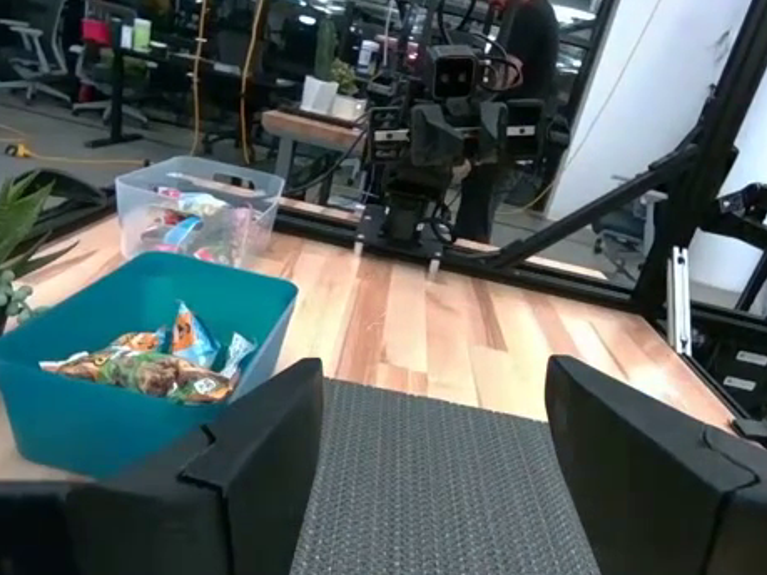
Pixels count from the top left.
Should the hand be moved left or right to match up with the teal bin at (91, 427)? Tell me briefly. Answer: Left, no doubt.
Using the camera on my hand, how far up or down is the teal bin at (91, 427) from where I point (mm)? Tell me briefly. Answer: I'd say 106mm down.
Forward gap along the approach axis between gripper tips and the teal bin at (91, 427) (mm)? Tell me briefly. Answer: Around 139mm forward.
